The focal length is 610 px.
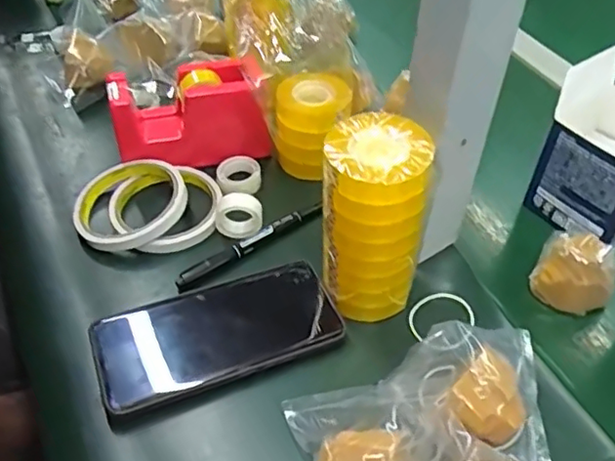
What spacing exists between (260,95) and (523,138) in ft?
0.71

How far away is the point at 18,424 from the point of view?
2.309ft

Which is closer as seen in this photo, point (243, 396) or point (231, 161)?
point (243, 396)

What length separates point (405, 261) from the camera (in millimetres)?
400

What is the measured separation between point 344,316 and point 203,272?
0.11m

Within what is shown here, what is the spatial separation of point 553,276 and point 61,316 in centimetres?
34.9

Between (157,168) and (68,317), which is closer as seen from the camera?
(68,317)

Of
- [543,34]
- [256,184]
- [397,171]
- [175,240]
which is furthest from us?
[543,34]

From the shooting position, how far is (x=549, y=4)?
1105mm

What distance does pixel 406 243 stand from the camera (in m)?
0.38

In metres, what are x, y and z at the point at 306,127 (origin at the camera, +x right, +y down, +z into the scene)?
(-0.001, -0.086, 0.510)

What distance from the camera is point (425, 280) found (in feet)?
1.50

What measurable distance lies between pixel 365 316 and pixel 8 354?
0.45 metres

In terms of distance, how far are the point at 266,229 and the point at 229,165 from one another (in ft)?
0.26

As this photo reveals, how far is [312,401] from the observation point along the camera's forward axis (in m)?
0.38

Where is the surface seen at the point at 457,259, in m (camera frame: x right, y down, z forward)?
(0.115, 0.022, 0.469)

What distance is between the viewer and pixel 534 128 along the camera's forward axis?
1.538ft

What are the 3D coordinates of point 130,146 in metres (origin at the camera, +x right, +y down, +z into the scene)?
(-0.146, -0.070, 0.503)

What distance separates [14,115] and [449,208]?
1.303 ft

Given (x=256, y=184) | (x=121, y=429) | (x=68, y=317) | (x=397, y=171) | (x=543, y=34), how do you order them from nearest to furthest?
(x=397, y=171) → (x=121, y=429) → (x=68, y=317) → (x=256, y=184) → (x=543, y=34)

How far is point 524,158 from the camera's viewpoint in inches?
19.35

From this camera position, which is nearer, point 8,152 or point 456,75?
point 456,75

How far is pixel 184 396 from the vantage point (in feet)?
1.26
